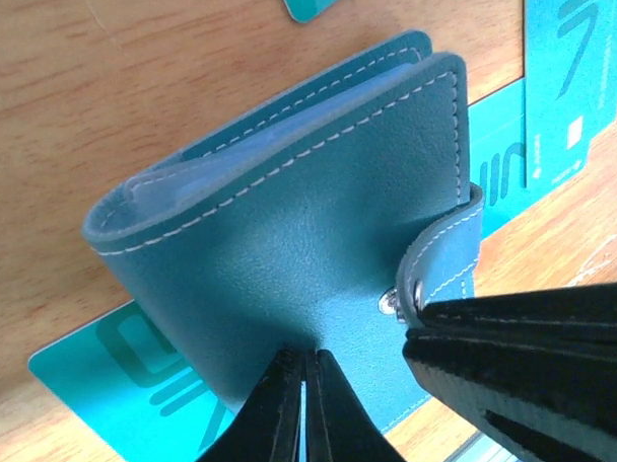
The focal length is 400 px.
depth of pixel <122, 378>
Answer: 3.4 inches.
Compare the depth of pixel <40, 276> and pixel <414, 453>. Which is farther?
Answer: Pixel <414, 453>.
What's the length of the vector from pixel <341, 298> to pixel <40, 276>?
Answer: 2.3 inches.
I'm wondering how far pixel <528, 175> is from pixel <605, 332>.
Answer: 4.1 inches.
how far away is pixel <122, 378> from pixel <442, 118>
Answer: 3.4 inches.
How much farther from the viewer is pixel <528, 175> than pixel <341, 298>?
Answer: 2.1 inches.
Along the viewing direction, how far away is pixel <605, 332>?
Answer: 2.1 inches.
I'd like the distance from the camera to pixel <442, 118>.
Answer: 3.0 inches.
